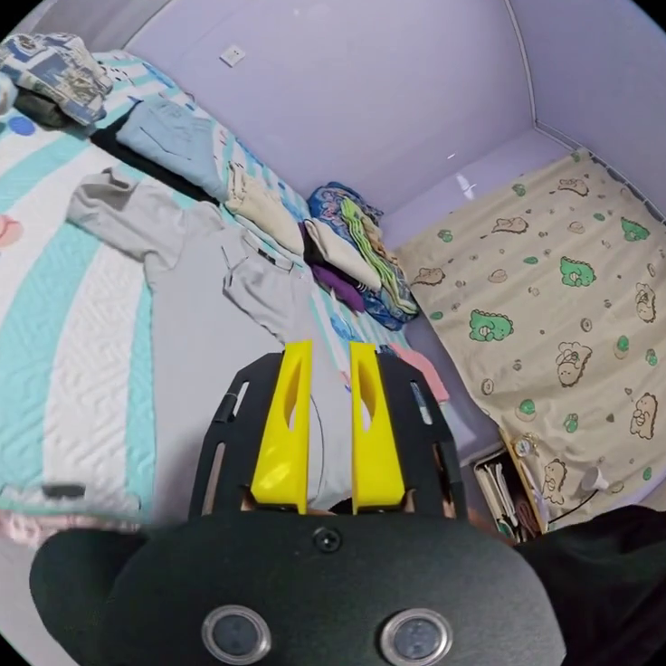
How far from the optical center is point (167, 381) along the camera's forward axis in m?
0.27

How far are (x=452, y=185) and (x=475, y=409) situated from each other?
1.81m

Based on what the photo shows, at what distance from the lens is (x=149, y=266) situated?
0.33 metres

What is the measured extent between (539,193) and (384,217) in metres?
1.31

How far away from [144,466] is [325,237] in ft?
3.33

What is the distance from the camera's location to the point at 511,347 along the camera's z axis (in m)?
1.26

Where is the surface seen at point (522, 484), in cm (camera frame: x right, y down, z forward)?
(84.2, 66.3, 81.2)

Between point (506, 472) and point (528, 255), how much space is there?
1.30 metres

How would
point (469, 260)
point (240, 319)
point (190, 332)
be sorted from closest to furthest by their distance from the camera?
1. point (190, 332)
2. point (240, 319)
3. point (469, 260)

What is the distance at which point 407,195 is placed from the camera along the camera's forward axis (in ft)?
6.53

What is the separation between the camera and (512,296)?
1.32 metres

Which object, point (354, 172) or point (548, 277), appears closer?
point (548, 277)

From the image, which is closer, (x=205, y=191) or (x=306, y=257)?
(x=205, y=191)

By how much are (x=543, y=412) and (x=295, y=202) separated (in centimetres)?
194.1

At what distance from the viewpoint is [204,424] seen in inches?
11.16

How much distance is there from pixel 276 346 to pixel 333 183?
1.64m

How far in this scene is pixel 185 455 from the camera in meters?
0.24

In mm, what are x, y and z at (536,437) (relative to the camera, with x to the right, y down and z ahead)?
(1101, 554, 1039)

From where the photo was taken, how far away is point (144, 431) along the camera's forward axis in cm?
21.2

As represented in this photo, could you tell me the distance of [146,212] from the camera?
1.160ft

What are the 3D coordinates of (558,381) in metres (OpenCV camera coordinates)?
(1.261, 0.257, 1.067)

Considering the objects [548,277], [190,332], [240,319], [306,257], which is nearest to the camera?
[190,332]

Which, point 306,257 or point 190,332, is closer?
point 190,332
